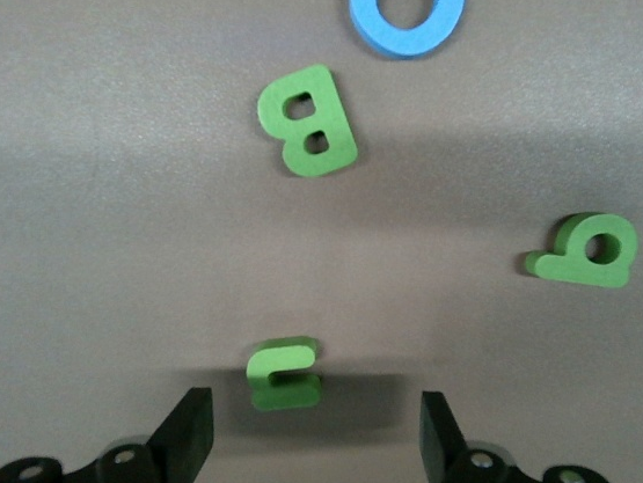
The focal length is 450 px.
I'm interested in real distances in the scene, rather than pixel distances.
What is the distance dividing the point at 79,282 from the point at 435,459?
13.0 cm

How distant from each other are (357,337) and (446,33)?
0.102m

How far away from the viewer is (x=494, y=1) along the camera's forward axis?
13.5 centimetres

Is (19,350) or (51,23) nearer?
(51,23)

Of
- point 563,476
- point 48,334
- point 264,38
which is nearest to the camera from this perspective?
point 563,476

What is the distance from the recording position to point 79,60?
0.472 ft

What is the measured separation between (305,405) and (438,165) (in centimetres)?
9.4

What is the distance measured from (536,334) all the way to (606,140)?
2.74 inches

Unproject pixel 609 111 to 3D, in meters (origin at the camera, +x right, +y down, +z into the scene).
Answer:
(0.093, -0.042, 0.140)

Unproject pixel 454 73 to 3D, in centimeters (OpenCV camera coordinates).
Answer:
(4.2, -5.3, 14.0)

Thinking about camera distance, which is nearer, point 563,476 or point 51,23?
point 563,476

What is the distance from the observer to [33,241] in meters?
0.156

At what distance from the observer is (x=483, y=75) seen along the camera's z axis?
140mm

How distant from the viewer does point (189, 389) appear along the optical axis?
165 millimetres

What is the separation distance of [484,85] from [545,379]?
0.349 ft

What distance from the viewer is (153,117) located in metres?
0.146

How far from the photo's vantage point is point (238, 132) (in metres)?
0.146

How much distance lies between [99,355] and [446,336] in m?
0.125

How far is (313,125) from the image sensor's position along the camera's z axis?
5.40 inches

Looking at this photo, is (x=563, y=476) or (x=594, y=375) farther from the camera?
(x=594, y=375)

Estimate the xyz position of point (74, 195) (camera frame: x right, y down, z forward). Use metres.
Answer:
(-0.082, -0.015, 0.152)

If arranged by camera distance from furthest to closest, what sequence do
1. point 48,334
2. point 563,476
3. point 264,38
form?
point 48,334, point 264,38, point 563,476

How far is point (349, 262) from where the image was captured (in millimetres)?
153
